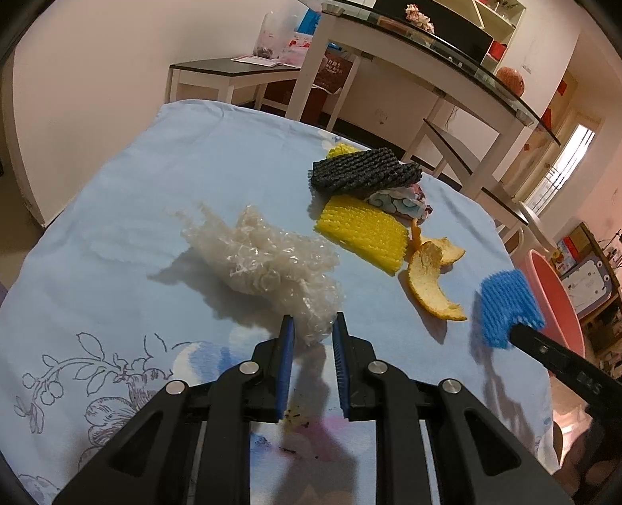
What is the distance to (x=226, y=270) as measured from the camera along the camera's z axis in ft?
0.410

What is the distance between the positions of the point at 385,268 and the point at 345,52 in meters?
1.712

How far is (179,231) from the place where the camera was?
150 mm

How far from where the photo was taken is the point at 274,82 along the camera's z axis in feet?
4.647

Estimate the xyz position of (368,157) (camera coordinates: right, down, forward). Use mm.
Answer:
(59, -99, 236)

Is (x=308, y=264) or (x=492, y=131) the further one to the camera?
(x=492, y=131)

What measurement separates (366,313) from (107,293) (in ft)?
0.541

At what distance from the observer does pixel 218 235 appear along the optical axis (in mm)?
128

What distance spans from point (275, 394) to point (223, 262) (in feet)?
0.251

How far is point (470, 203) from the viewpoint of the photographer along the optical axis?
0.325 m

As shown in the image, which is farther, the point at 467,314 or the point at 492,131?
the point at 492,131

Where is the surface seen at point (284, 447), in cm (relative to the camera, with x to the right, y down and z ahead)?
(-1.3, 9.3, 8.9)

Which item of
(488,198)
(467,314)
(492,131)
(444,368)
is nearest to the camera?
(444,368)

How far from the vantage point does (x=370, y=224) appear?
0.203 m

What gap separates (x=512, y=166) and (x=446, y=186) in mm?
3283

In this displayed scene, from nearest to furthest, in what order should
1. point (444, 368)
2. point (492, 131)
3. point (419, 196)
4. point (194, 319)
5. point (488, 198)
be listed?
point (194, 319)
point (444, 368)
point (419, 196)
point (488, 198)
point (492, 131)

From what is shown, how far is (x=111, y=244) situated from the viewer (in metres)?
0.122

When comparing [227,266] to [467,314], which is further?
[467,314]

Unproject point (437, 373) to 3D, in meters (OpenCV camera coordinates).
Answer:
(0.089, 0.085, 0.141)

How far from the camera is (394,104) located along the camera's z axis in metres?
1.476

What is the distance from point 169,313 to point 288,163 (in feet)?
0.619

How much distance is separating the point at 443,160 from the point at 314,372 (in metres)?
1.737

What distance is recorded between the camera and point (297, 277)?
12.5 centimetres
